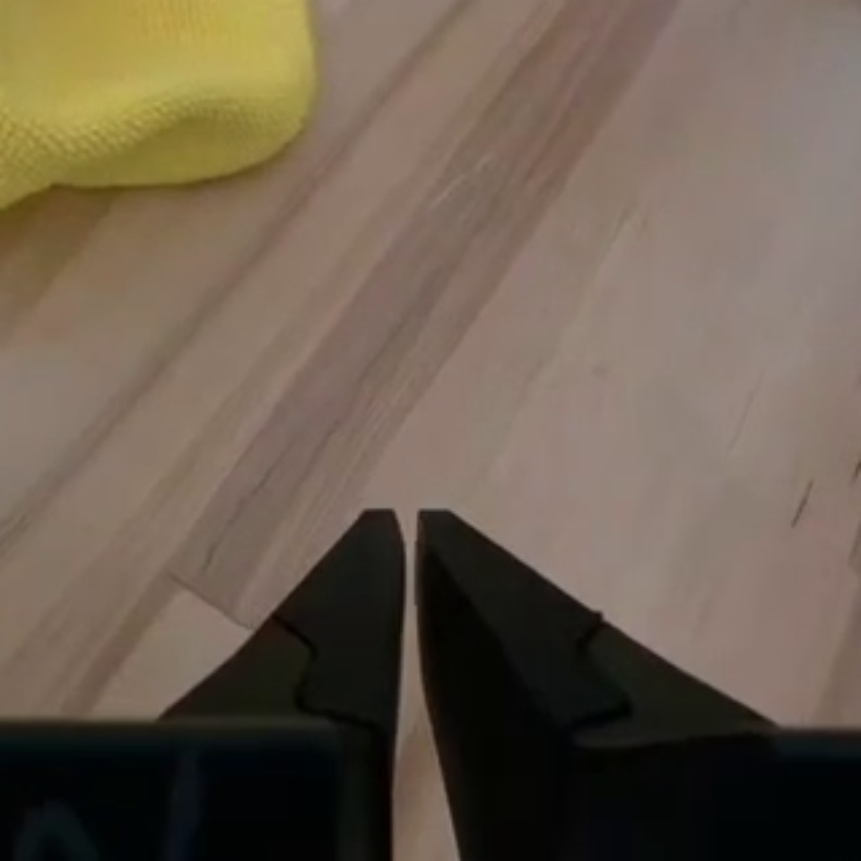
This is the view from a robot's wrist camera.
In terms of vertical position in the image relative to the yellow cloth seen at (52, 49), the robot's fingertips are further down.
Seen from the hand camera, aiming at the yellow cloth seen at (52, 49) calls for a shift up.
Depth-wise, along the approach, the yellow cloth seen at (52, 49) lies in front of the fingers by 3.2 inches.
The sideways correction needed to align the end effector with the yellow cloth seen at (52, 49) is 2.6 inches left.
